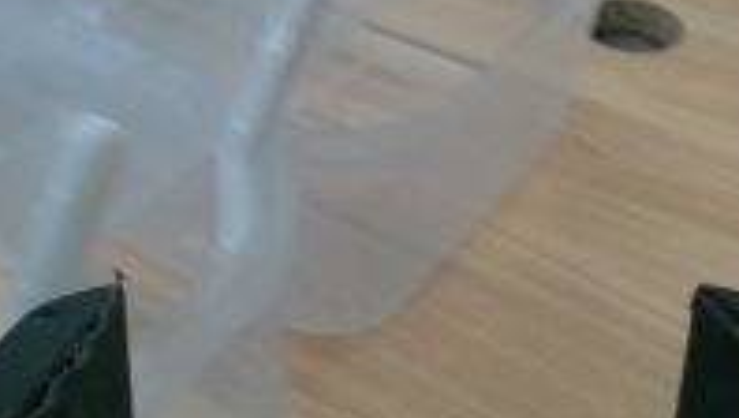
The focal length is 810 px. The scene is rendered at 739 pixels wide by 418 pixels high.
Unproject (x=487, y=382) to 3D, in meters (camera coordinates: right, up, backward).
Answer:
(0.036, -0.054, -0.250)

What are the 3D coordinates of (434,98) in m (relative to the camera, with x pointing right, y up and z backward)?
(0.028, 0.046, -0.354)

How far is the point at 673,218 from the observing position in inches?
11.97

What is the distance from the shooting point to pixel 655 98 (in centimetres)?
35.7

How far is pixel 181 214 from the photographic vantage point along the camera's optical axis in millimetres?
301

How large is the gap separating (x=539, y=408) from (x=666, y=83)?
185 millimetres

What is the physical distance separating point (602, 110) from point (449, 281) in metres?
0.120

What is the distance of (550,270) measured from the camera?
28.4cm

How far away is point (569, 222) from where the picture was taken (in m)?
0.302

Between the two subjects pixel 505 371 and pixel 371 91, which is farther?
pixel 371 91

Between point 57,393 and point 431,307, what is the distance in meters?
0.205

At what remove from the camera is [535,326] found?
26.6 cm

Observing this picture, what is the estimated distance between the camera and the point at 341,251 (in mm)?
259

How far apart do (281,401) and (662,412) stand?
0.115 meters

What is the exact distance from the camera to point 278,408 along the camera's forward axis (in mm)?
236

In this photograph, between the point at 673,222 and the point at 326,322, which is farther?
the point at 673,222
